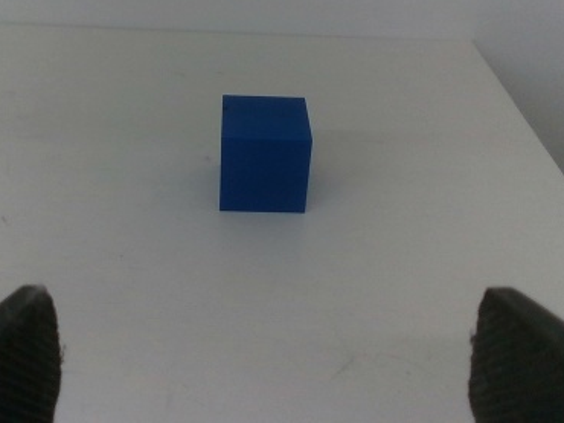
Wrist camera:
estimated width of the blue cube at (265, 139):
5cm
